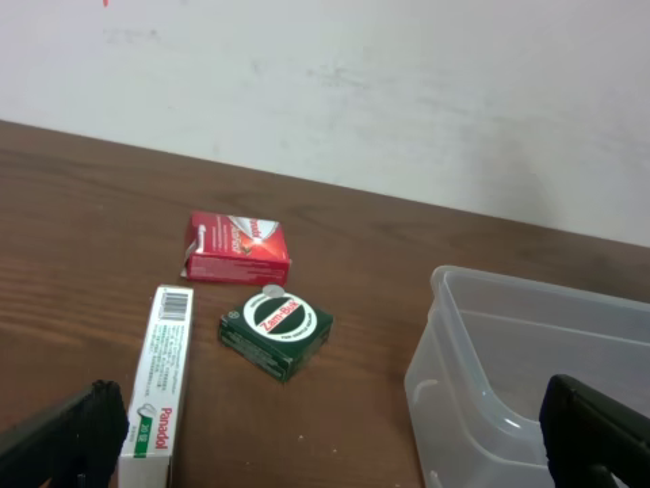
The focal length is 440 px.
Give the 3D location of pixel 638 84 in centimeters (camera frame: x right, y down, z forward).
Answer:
(41.3, -21.0, 57.6)

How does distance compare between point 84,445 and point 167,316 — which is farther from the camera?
point 167,316

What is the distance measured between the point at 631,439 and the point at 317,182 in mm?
568

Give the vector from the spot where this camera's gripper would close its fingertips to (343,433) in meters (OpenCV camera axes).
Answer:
(0.013, 0.091, 0.195)

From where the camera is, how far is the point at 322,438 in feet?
0.929

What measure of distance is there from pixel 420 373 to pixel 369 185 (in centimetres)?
36.6

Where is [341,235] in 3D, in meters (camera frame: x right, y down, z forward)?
(0.020, -0.010, 0.512)

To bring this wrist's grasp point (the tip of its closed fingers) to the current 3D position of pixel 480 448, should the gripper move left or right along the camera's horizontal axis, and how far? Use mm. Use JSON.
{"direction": "right", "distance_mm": 81}

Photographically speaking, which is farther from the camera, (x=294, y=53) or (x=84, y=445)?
(x=294, y=53)

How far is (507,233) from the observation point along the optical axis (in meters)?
0.629

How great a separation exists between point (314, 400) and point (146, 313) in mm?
144

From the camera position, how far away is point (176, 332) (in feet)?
0.853

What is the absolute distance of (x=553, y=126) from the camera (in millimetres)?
598

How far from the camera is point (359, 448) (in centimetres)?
28.3

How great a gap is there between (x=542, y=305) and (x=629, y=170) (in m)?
0.470

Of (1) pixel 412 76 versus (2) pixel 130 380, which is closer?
(2) pixel 130 380

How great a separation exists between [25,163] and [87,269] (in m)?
0.207

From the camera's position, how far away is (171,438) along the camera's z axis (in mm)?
203

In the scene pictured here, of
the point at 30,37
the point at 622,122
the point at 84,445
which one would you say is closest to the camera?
the point at 84,445

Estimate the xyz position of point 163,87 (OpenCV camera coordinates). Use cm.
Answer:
(-20.0, -19.4, 54.2)

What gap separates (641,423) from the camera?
0.230 feet

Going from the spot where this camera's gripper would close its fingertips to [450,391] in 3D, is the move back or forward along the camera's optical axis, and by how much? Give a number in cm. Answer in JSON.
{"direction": "forward", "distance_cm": 16.1}

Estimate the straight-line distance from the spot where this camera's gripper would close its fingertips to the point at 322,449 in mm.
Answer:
205

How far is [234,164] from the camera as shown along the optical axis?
0.600 m

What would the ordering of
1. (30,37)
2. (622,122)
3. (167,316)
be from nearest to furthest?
(167,316), (30,37), (622,122)

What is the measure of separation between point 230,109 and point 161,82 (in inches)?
3.47

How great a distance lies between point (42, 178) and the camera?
18.13 inches
